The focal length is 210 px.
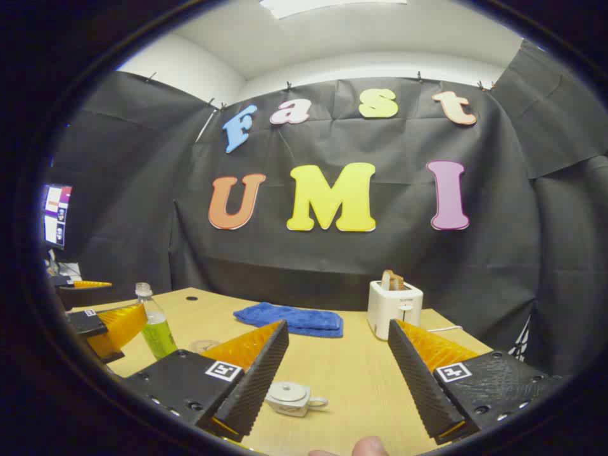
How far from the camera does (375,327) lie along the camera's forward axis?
19.27 inches

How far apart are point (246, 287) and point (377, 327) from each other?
60.1 cm

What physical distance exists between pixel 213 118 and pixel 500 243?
1.918 meters

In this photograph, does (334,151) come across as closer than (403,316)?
No

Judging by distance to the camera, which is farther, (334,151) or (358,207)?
(334,151)

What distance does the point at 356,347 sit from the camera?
0.437 meters

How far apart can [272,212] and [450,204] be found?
28.50 inches

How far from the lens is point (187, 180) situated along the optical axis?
3.590 feet

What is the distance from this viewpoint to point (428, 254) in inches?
24.79

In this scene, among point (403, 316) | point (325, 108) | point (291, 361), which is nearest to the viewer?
point (291, 361)

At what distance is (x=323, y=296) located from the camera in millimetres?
753

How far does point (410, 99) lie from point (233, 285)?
137.5 cm

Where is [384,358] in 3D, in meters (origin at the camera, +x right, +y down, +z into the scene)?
(0.176, 0.359, 0.361)

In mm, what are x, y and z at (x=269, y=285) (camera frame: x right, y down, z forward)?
(-154, 276, 821)

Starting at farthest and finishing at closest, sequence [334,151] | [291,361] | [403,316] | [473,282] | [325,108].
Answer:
[325,108]
[334,151]
[473,282]
[403,316]
[291,361]

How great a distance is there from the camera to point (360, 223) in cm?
73.8

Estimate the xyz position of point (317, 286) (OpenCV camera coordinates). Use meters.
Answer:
(0.048, 0.261, 0.762)

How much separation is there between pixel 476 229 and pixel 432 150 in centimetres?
41.6

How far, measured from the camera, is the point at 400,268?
66.5 centimetres

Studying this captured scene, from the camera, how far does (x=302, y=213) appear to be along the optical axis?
0.829 meters

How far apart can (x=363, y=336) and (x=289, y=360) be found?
25.0cm

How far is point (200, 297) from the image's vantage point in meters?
0.779

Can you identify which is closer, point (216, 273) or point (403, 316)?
point (403, 316)
